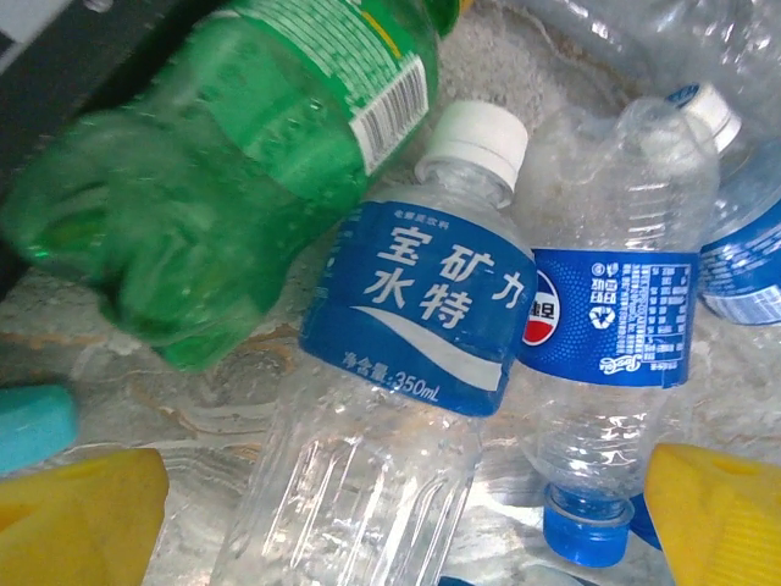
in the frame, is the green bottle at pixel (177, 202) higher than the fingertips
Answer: yes
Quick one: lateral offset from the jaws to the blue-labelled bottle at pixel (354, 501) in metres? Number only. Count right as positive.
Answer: -0.012
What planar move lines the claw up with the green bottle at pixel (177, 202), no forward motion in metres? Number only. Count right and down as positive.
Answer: (-0.045, -0.047)
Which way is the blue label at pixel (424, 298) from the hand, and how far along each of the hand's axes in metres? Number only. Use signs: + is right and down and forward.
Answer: (+0.005, -0.020, +0.036)
